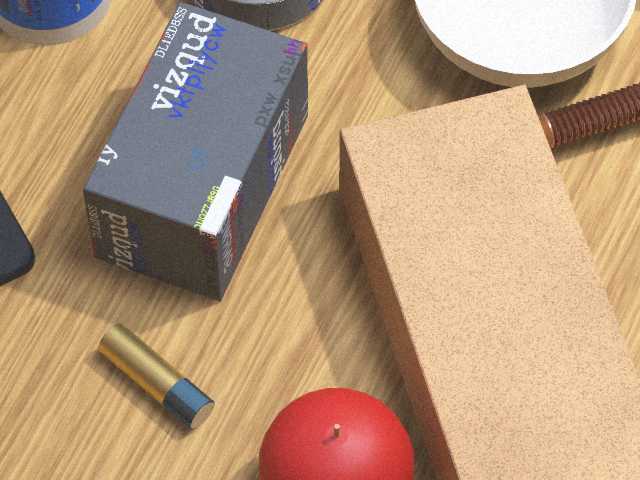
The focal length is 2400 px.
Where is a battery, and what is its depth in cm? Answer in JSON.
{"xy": [156, 376], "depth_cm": 119.8}
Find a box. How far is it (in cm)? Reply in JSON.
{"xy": [198, 150], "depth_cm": 120.0}
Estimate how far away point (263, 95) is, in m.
1.216
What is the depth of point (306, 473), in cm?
112.2
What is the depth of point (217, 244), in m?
1.187
